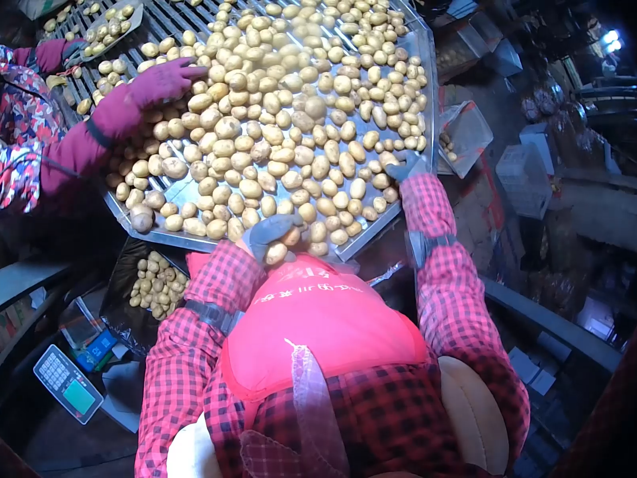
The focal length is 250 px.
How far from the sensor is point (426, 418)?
0.123m

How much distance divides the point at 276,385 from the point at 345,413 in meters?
0.065

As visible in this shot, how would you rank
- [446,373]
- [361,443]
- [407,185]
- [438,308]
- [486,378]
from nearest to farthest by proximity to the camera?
[361,443], [486,378], [446,373], [438,308], [407,185]

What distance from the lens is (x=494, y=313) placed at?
5.886ft

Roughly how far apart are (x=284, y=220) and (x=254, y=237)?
6.0 centimetres

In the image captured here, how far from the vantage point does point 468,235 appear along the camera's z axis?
5.150 ft

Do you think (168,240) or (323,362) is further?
(168,240)

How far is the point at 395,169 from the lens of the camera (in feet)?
1.667

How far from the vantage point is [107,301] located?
0.586 m

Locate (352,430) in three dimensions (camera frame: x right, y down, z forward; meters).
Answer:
(0.024, 0.124, 0.122)

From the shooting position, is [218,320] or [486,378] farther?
[218,320]

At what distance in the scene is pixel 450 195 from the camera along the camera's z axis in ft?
4.847

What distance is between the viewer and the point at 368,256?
1.279 meters

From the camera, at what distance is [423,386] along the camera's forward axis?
0.514ft

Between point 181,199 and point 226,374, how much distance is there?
438 millimetres

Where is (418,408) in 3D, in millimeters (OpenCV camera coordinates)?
(73, 118, 132)

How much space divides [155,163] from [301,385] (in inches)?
20.84

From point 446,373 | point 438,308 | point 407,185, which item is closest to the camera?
point 446,373

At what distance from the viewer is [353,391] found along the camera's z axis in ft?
0.504

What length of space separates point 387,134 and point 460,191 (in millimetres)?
1214

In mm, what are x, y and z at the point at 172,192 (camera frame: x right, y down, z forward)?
(-342, -108, 495)

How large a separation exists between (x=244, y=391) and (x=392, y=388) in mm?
126

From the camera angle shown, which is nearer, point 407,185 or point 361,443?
point 361,443
